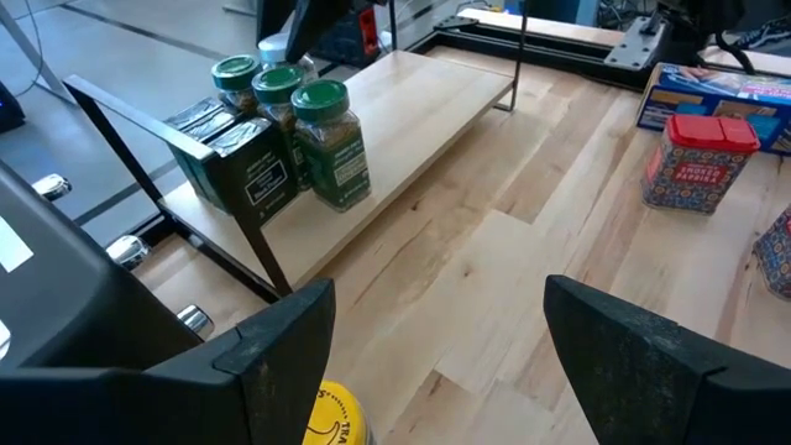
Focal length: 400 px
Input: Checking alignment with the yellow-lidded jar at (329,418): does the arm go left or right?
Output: Left.
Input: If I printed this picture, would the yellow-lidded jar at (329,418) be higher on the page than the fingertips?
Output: No.
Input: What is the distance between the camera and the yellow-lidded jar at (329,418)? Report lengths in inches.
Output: ~7.4 inches.
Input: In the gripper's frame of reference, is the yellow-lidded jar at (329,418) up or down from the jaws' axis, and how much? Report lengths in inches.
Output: 3.7 inches down.
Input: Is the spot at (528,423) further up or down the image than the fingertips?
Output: Down.
